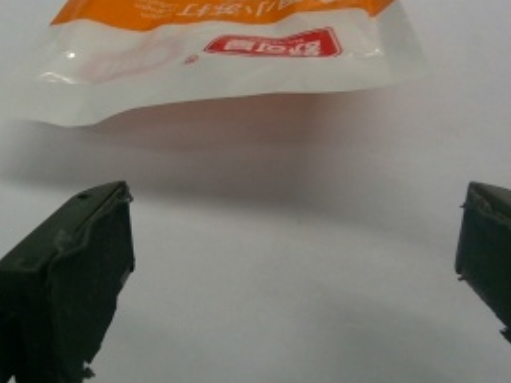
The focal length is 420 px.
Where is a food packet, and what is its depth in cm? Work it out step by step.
Position in the image: (170, 33)
Opposite edges: (36, 48), (398, 1)
Apparent span = sqrt((398 - 36)^2 + (48 - 1)^2) = 365 px
Real span: about 14.7 cm
Distance from the camera = focal length * real span / apparent span = 420 * 14.7 / 365 = 16.9 cm
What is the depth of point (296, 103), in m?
0.190
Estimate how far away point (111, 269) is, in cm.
8.4
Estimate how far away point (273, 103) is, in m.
0.191
